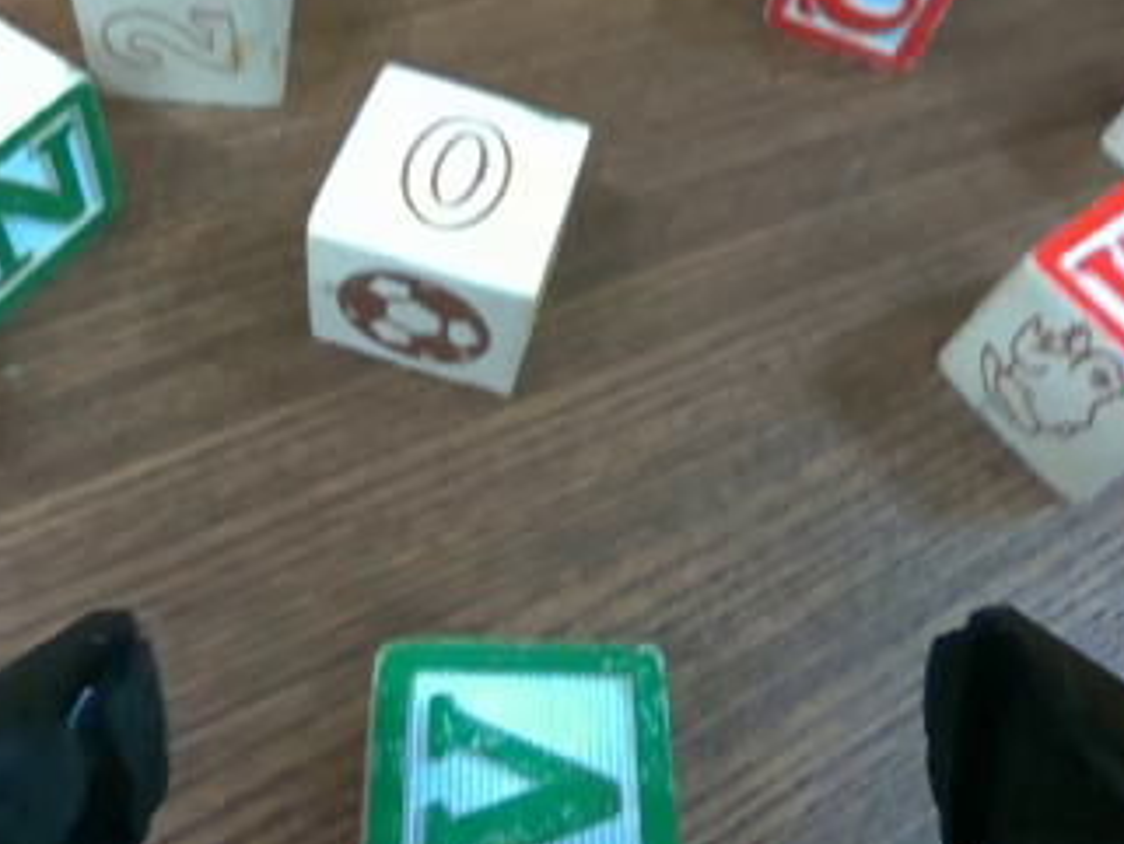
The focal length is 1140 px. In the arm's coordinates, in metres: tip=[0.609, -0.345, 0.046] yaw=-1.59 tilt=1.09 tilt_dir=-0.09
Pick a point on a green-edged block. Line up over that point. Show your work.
Green-edged block: at (516, 751)
Going straight down, the gripper lands at: (526, 728)
Gap right in the picture: about -0.001 m
Gap up in the picture: about -0.002 m
Picture right, in the arm's axes = (cos(yaw), sin(yaw)) = (cos(-1.59), sin(-1.59)) = (-0.019, -1.000)
Picture up, in the arm's axes = (-sin(yaw), cos(yaw)) = (1.000, -0.019)
Move = gap right * picture right + gap up * picture up = -0.001 * (-0.019, -1.000) + (-0.002) * (1.000, -0.019) = (-0.002, 0.001) m
Target = tip + move = (0.609, -0.345) + (-0.002, 0.001) = (0.607, -0.344) m
Length of the move = sqrt((-0.002)^2 + 0.001^2) = 0.002 m
Already lined up (within 0.02 m)? 0.002 < 0.02, so yes
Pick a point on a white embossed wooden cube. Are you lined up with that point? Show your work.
White embossed wooden cube: at (446, 190)
Going straight down, the gripper lands at: (526, 728)
Gap right in the picture: about -0.013 m
Gap up in the picture: about 0.066 m
Picture right, in the arm's axes = (cos(yaw), sin(yaw)) = (cos(-1.59), sin(-1.59)) = (-0.019, -1.000)
Picture up, in the arm's axes = (-sin(yaw), cos(yaw)) = (1.000, -0.019)
Move = gap right * picture right + gap up * picture up = -0.013 * (-0.019, -1.000) + 0.066 * (1.000, -0.019) = (0.066, 0.012) m
Target = tip + move = (0.609, -0.345) + (0.066, 0.012) = (0.675, -0.333) m
Length of the move = sqrt(0.066^2 + 0.012^2) = 0.067 m
Lined up (within 0.02 m)? 0.067 >= 0.02, so no
